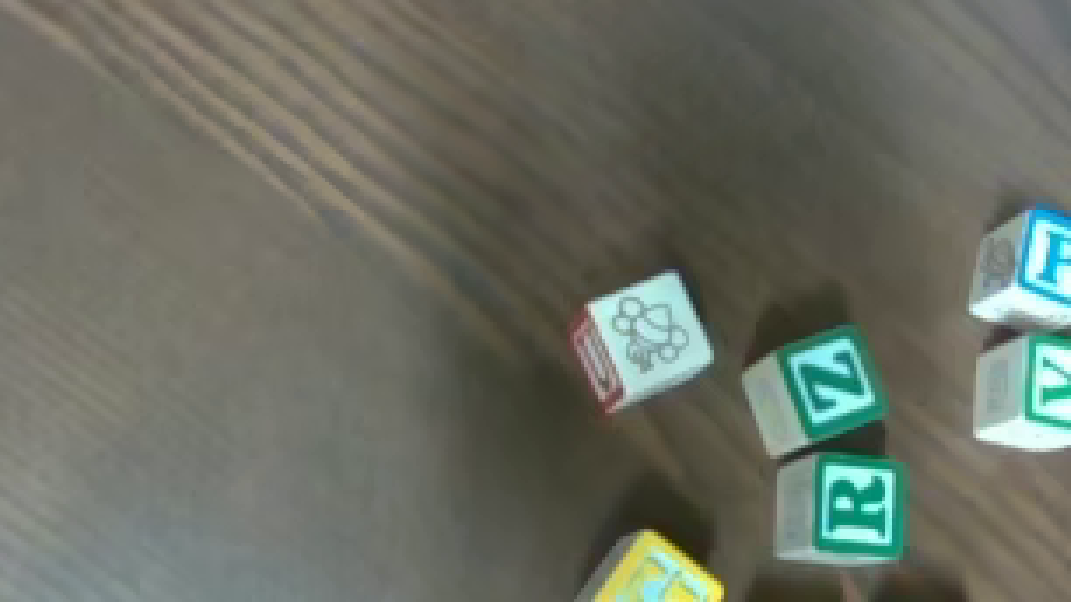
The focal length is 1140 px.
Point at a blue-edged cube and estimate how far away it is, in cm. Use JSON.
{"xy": [1044, 257], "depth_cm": 37.0}
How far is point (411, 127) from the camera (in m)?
0.36
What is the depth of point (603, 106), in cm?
37.7
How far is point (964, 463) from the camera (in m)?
0.39
